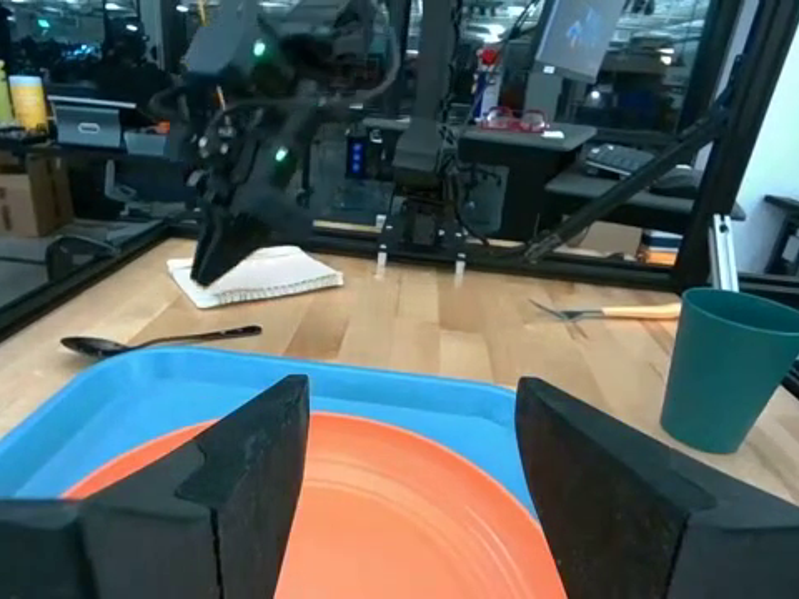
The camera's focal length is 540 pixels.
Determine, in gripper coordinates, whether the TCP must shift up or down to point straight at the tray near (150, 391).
Down.
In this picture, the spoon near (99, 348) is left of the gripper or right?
Left.
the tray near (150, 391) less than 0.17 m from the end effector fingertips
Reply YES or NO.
NO.
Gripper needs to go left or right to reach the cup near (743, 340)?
Right.
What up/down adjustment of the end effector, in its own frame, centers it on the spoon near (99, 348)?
Down 0.134 m.
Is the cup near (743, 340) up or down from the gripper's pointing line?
Down.
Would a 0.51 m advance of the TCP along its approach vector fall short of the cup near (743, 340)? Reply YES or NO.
NO.
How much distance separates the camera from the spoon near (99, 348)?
0.452 m.
